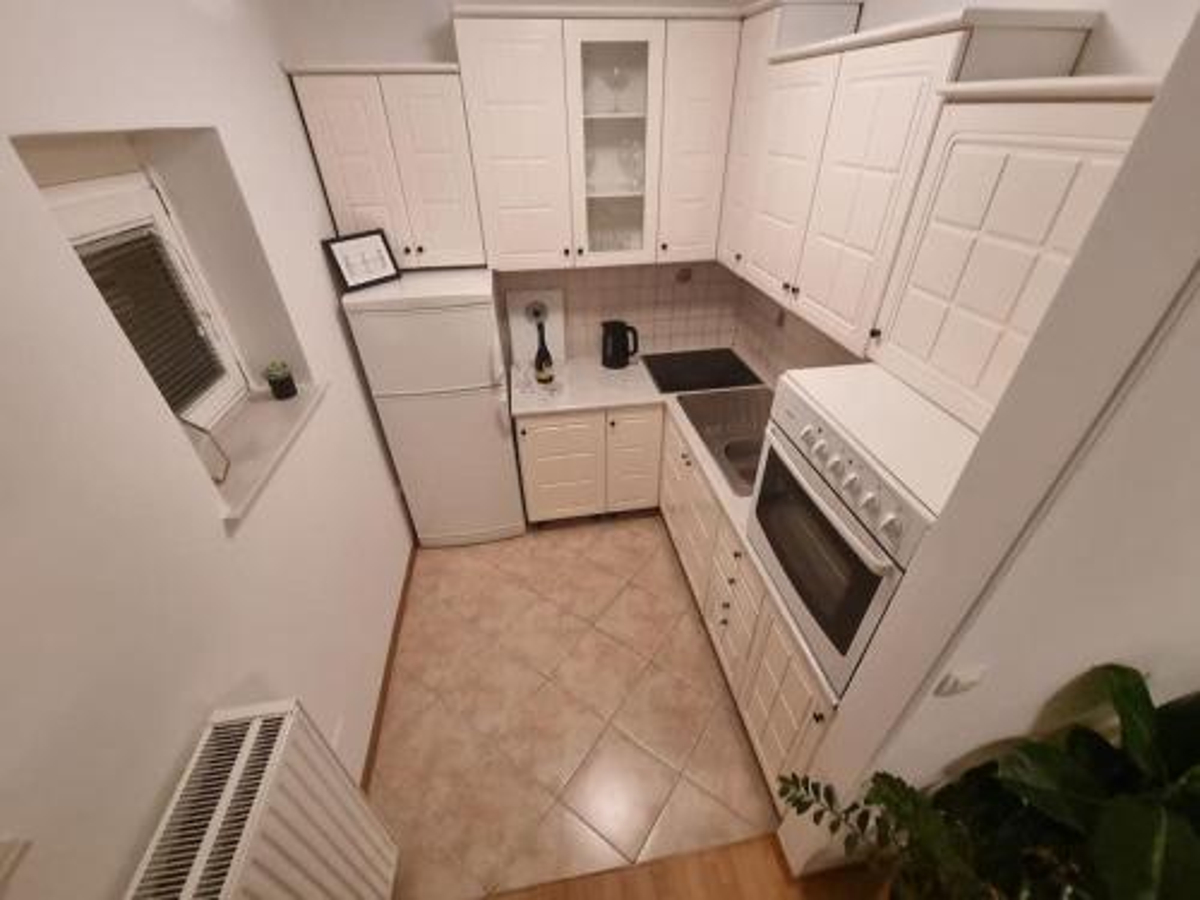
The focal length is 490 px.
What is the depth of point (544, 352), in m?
2.44
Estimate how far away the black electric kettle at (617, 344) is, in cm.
252.9
